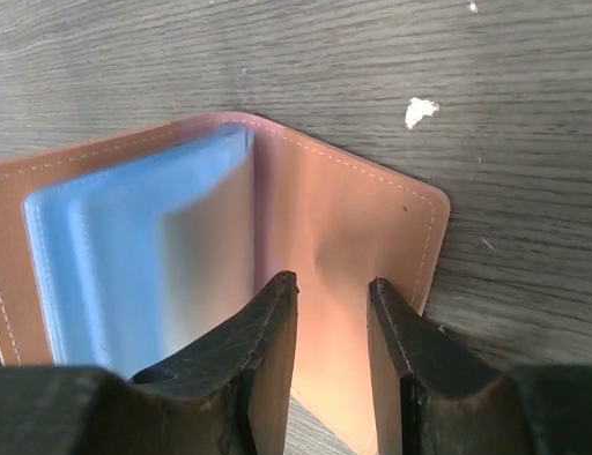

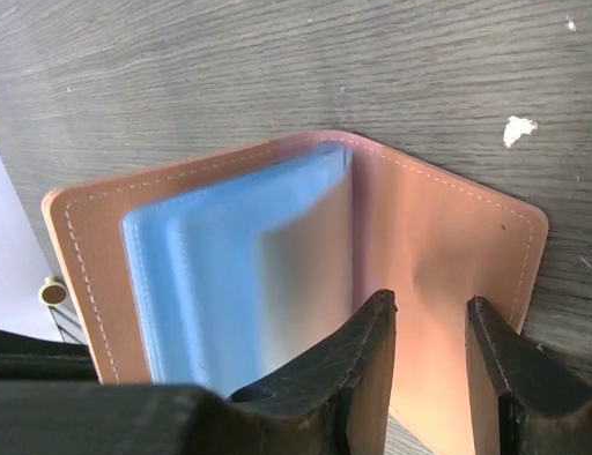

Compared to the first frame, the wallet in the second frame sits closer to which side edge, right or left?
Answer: Right
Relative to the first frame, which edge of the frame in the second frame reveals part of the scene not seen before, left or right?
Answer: Left
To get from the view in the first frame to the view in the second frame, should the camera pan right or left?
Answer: Left
